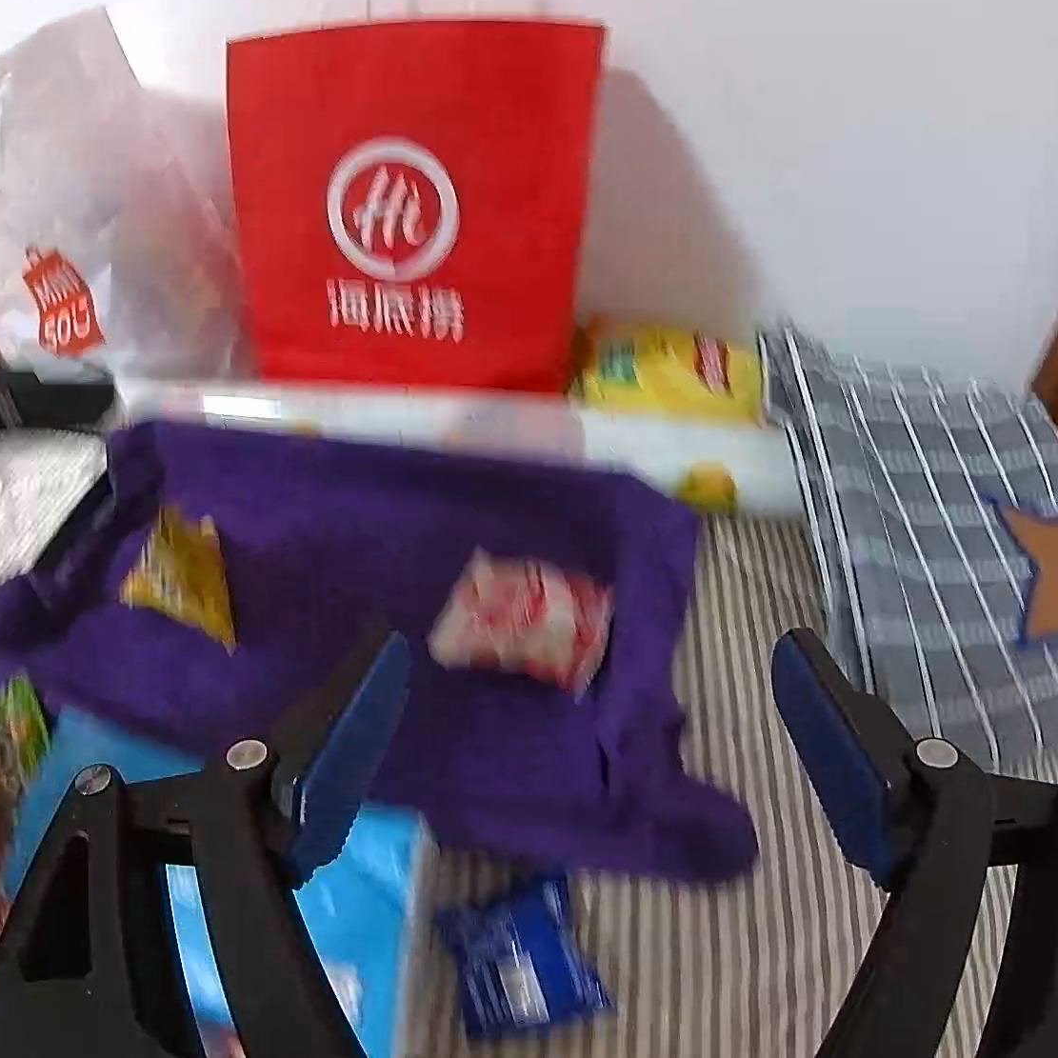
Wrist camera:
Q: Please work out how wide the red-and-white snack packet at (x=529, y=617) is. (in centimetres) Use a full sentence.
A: The breadth of the red-and-white snack packet at (x=529, y=617) is about 8 cm.
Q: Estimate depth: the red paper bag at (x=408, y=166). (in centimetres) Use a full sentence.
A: The estimated depth of the red paper bag at (x=408, y=166) from the camera is 28 cm.
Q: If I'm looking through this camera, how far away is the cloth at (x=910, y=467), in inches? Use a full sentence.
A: The distance from the camera to the cloth at (x=910, y=467) is 14 in.
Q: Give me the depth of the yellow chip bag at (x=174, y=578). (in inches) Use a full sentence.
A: Seen from the camera, the yellow chip bag at (x=174, y=578) lies at a depth of 9 in.
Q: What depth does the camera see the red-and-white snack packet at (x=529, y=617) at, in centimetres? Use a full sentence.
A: Relative to the camera, the red-and-white snack packet at (x=529, y=617) sits at a depth of 26 cm.
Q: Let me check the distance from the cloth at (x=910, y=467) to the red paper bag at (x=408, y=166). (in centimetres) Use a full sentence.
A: The distance separating the cloth at (x=910, y=467) and the red paper bag at (x=408, y=166) is roughly 36 cm.
